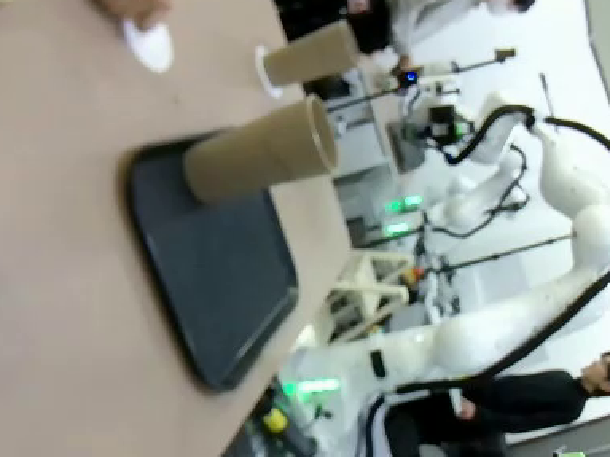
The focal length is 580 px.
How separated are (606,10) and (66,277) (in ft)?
13.726

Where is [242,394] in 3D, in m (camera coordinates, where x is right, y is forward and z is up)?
(-0.071, 0.627, -0.184)

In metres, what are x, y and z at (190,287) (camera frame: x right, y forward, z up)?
(-0.118, 0.585, -0.059)

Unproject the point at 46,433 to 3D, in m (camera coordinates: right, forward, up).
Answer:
(-0.179, 0.353, -0.137)

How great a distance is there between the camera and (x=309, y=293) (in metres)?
0.915

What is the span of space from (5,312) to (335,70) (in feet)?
2.412

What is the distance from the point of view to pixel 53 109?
0.451 m

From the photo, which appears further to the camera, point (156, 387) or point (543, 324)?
point (543, 324)

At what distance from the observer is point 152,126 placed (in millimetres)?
597

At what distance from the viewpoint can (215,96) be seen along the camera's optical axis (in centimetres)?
76.9

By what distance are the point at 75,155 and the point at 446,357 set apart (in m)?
0.755

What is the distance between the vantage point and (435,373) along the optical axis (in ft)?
3.348

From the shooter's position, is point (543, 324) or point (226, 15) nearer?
point (226, 15)

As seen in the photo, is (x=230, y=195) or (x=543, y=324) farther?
(x=543, y=324)

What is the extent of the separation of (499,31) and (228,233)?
11.505 ft

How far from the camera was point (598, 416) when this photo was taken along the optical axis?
12.787 feet

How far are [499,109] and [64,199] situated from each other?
989 mm

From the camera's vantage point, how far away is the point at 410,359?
1.046 m

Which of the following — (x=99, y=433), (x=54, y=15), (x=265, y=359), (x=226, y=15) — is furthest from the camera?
(x=226, y=15)

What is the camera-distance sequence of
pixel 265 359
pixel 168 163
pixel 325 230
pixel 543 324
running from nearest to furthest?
1. pixel 168 163
2. pixel 265 359
3. pixel 543 324
4. pixel 325 230

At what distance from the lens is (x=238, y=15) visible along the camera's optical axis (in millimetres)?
932

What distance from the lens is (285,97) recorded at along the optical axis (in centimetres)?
108.0

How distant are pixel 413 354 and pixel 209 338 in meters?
0.558
